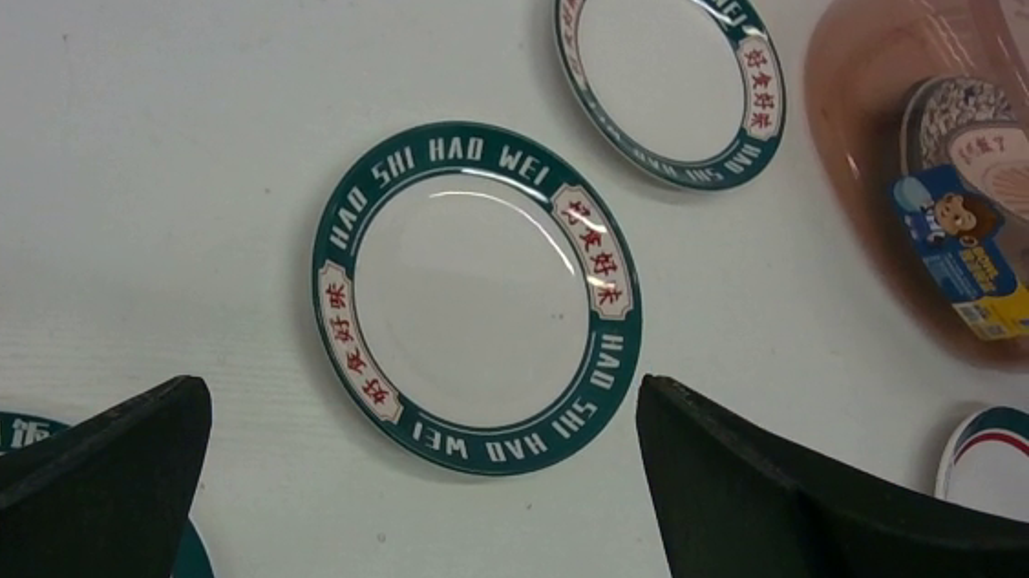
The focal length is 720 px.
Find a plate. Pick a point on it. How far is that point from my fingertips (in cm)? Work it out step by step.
Where the fingertips would meet: pixel (420, 391), depth ~ 14.9 cm
Plate: pixel (474, 280), depth ~ 40.4 cm
Ahead = object depth - fingertip depth = 40.4 - 14.9 = 25.5 cm
Right of the fingertips ~ 2.0 cm
Down from the fingertips ~ -3.4 cm
Distance = sqrt(ahead**2 + right**2 + down**2) = sqrt(25.5**2 + 2.0**2 + (-3.4)**2) = 25.8 cm
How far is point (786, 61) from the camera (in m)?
0.569
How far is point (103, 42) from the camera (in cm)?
35.8
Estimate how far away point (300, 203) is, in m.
0.379
